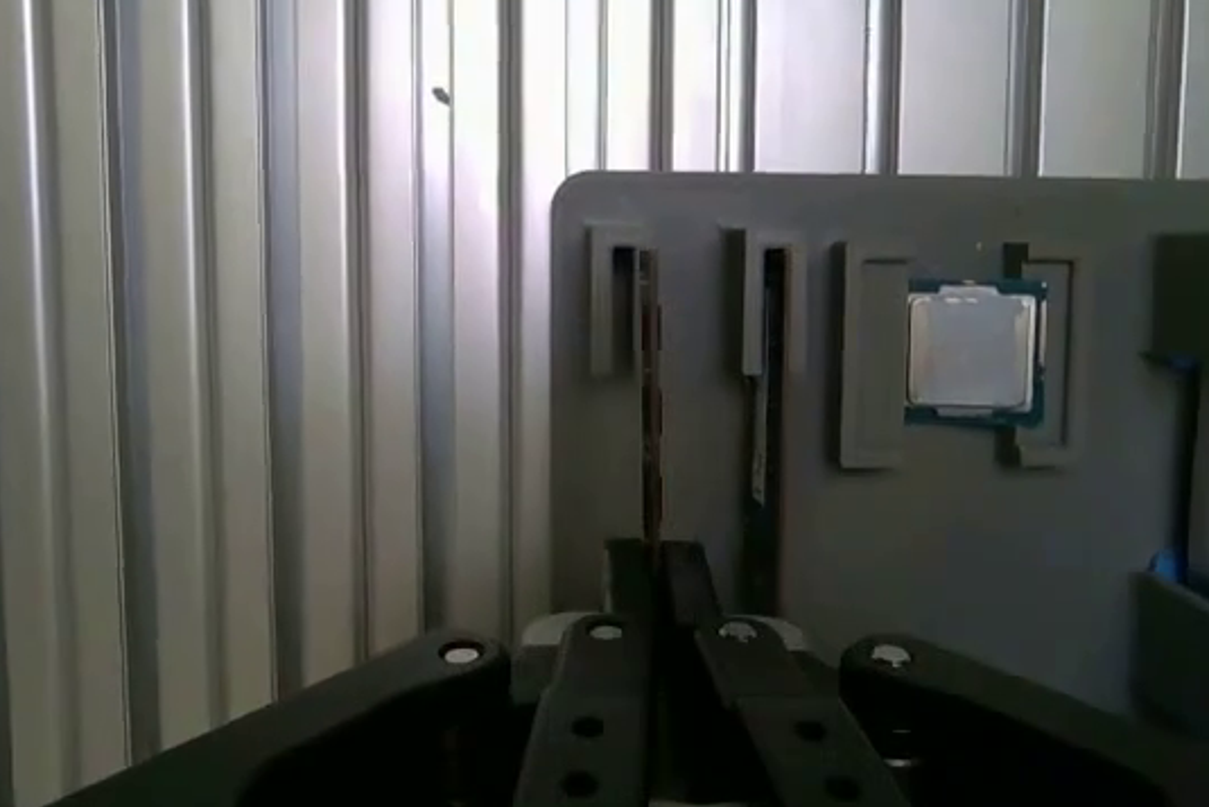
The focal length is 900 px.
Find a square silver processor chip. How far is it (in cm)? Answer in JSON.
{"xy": [970, 331], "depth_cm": 22.6}
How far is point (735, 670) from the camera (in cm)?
10.4
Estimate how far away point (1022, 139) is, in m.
0.238
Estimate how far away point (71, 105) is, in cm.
22.8
